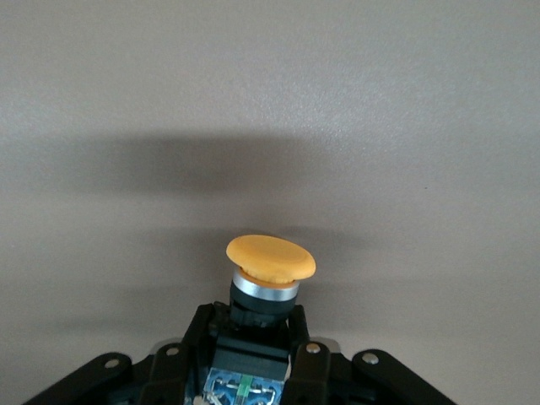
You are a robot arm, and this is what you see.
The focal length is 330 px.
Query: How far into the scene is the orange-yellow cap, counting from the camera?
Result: 5.6 in
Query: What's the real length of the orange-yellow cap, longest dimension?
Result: 1.6 in
